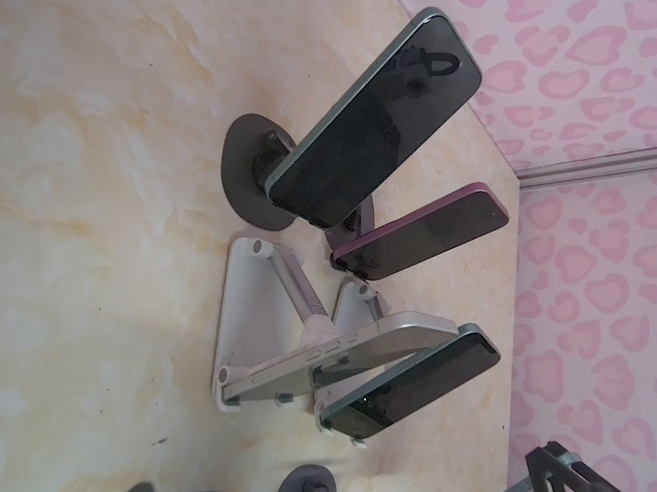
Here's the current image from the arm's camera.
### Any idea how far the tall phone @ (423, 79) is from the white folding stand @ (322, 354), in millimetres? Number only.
162

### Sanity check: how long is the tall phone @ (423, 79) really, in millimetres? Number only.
146

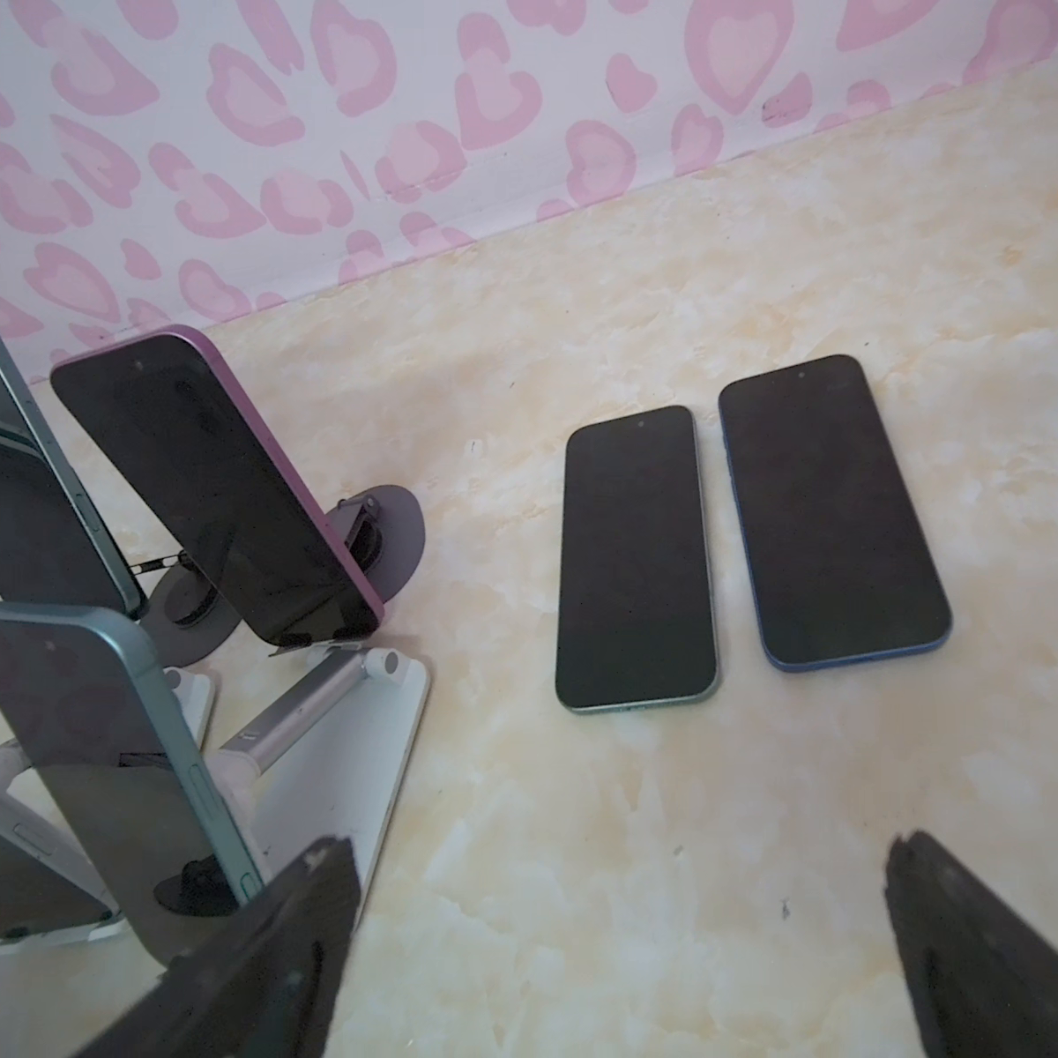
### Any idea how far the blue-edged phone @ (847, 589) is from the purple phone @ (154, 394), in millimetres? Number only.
278

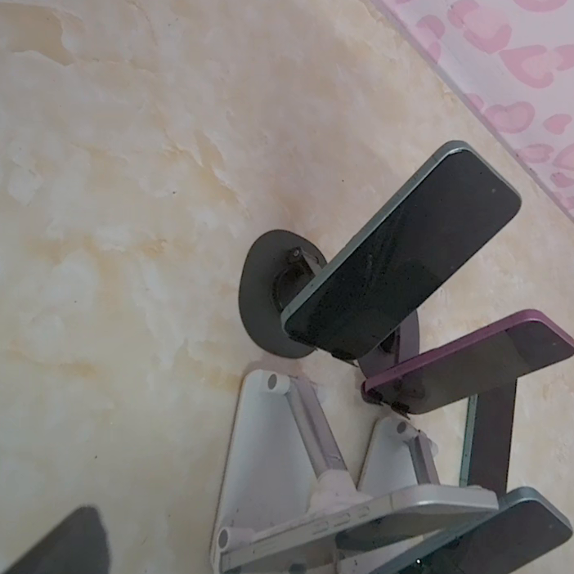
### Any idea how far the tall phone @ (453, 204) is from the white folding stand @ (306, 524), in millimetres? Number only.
169

